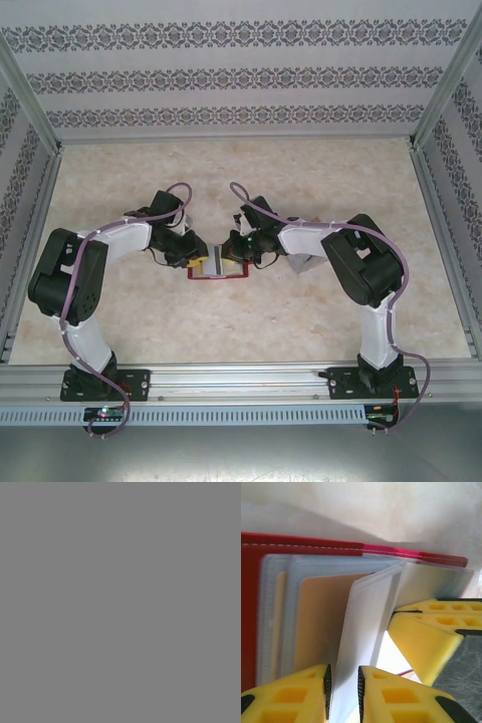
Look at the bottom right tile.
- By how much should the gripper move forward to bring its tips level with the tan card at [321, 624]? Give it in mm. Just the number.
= 5
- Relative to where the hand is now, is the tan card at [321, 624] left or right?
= left
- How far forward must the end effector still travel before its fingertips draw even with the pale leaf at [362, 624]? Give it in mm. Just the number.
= 15
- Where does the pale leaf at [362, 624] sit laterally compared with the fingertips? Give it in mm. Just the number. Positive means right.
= 8
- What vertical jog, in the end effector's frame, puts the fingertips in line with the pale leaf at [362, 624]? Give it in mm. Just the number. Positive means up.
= 18
